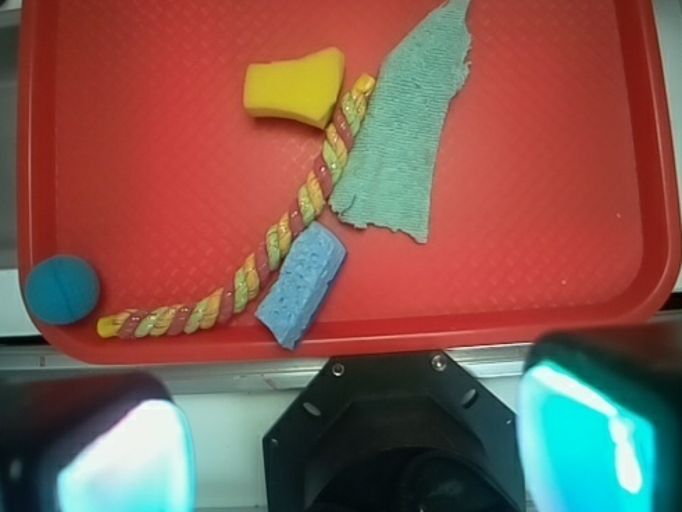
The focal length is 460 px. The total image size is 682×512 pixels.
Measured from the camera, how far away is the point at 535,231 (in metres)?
0.285

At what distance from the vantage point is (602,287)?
0.926ft

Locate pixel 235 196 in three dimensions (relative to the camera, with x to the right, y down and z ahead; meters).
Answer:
(-0.068, -0.038, 0.297)

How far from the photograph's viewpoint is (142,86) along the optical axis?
0.302 m

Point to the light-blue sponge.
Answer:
(302, 286)

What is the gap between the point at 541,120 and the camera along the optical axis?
286 mm

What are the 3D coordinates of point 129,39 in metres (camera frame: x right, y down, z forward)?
(-0.144, -0.147, 0.303)

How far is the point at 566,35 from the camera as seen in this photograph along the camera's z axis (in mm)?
286

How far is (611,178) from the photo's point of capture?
28.2 centimetres

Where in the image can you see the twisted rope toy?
(270, 253)

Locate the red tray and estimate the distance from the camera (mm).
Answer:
(603, 108), 284 mm

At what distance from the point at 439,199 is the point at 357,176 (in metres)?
0.054

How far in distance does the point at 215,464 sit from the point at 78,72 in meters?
0.276

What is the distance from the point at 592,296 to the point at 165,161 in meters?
0.289

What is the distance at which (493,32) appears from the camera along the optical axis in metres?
0.289

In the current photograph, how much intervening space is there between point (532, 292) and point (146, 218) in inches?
9.90

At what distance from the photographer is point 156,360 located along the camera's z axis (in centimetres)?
27.7
